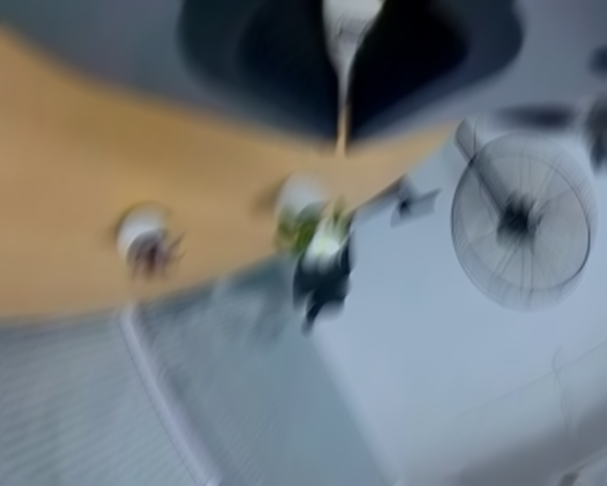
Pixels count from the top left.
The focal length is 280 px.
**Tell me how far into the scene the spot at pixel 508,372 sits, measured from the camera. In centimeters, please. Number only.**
142

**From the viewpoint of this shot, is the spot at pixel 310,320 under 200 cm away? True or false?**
true

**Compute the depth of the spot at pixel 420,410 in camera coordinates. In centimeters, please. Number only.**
157

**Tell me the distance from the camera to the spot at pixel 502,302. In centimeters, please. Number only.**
148

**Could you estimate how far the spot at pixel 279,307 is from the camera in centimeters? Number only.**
148

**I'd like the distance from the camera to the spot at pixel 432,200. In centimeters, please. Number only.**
134

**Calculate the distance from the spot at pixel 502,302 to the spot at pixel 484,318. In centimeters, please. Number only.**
16

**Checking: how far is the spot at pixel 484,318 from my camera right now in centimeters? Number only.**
151

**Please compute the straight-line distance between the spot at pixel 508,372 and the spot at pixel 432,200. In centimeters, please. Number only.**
127

